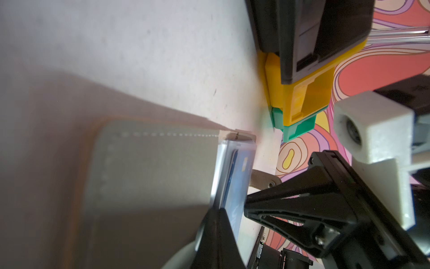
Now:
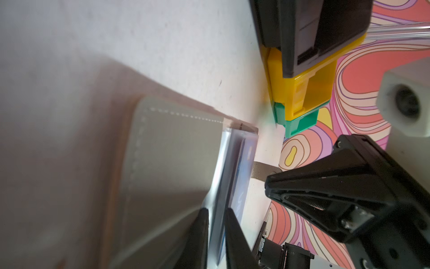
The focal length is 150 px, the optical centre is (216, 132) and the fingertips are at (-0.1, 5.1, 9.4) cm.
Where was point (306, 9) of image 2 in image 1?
[306, 14]
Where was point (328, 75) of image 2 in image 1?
[327, 80]
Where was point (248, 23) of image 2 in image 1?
[245, 27]
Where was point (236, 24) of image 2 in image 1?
[232, 29]
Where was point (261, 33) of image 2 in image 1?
[259, 38]
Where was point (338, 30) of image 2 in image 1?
[338, 35]
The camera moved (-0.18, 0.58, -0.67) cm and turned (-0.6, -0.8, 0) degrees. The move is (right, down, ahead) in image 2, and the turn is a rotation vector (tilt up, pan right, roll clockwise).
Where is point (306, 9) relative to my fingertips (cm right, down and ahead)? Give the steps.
In image 1: (306, 14)
Lens distortion: small
With the camera's turn undone = (306, 14) rotated by (0.6, 0.8, 0) degrees = (310, 10)
Parallax in x = 310 - 306 = 4 px, too small to triangulate
Estimated depth: about 8.4 cm
Right of the camera: about 5.0 cm
Down from the camera: about -6.4 cm
From the fingertips = (right, down, depth) - fingertips = (5.0, -6.4, 8.4) - (-0.1, 5.1, 9.4) = (5.1, -11.5, -1.0) cm
Would closing now pinch that exact spot? no
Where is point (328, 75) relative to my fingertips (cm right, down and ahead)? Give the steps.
In image 1: (327, 80)
Lens distortion: small
With the camera's turn undone = (327, 80) rotated by (0.6, 0.8, 0) degrees = (331, 78)
Parallax in x = 331 - 328 = 3 px, too small to triangulate
Estimated depth: about 23.3 cm
Right of the camera: about 17.4 cm
Down from the camera: about -8.3 cm
From the fingertips = (right, down, depth) - fingertips = (17.4, -8.3, 23.3) - (-0.1, 5.1, 9.4) = (17.5, -13.4, 13.9) cm
Would closing now pinch that exact spot? no
